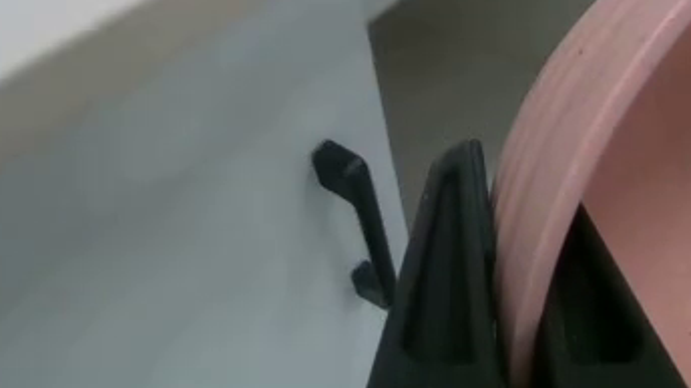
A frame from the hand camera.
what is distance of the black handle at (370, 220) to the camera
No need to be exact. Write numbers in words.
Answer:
twenty-nine centimetres
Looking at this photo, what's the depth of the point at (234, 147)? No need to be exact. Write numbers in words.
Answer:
twenty-six centimetres
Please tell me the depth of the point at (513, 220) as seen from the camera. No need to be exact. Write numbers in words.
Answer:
nine centimetres
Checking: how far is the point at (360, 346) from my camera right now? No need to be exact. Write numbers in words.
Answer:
thirty-eight centimetres
